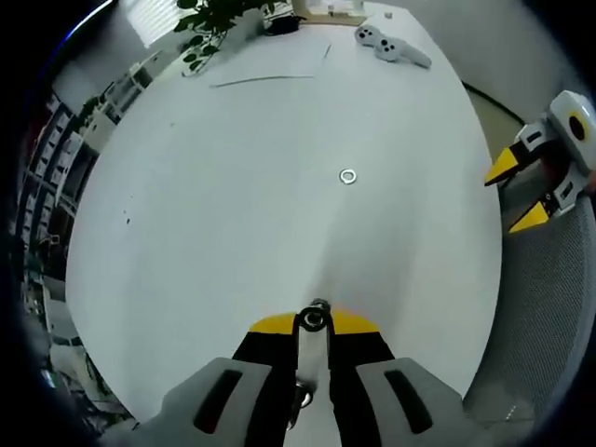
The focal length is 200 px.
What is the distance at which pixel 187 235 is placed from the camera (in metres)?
0.22

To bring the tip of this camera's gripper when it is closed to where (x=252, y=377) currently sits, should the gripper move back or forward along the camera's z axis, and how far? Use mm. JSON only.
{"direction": "back", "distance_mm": 71}

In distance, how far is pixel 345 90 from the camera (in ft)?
0.86

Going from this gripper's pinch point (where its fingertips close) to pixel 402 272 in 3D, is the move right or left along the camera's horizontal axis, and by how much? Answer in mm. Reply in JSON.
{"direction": "right", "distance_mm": 98}

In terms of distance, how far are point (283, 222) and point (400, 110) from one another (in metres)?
0.24

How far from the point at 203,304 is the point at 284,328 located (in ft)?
0.52

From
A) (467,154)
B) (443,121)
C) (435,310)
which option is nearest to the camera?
(435,310)

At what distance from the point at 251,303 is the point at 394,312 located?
146 mm

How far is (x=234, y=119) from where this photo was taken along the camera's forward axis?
274 mm

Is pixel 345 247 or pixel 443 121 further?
pixel 443 121

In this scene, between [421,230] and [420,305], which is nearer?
[420,305]

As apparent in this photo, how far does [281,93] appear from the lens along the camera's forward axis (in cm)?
27.8

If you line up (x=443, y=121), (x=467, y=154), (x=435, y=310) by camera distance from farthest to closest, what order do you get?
(x=443, y=121) → (x=467, y=154) → (x=435, y=310)

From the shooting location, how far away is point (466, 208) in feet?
0.61

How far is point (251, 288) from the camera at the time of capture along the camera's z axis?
194 mm

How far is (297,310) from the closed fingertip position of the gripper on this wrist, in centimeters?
6.6

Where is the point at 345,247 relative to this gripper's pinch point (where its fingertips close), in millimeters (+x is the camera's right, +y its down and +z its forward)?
(40, -30, 69)

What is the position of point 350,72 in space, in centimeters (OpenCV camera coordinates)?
(8.0, -29.1, 28.0)

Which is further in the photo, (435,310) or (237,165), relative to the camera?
(237,165)

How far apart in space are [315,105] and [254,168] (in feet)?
0.45

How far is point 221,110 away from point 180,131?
9.7cm

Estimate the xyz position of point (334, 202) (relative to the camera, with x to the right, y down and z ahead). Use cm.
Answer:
(2.8, -2.6, 20.8)

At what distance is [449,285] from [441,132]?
216 millimetres

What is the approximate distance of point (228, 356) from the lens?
174 mm

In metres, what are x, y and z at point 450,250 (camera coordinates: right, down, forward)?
(0.158, 0.026, 0.176)

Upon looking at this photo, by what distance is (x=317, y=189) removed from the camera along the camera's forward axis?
216 mm

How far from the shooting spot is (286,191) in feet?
0.72
